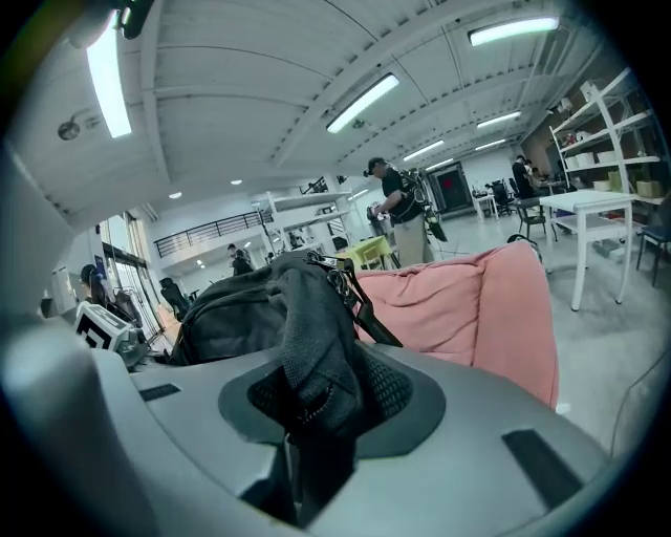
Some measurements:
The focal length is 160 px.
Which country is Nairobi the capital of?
Nairobi is the capital of Kenya.
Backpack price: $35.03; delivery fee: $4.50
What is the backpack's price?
It's $35.03.
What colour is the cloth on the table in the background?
The cloth is yellow-green.
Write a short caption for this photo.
A dark bag rests beside a pink padded item in a bright workshop where people are busy in the background.
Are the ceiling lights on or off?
On
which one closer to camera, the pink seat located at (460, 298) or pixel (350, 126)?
The pink seat located at (460, 298)
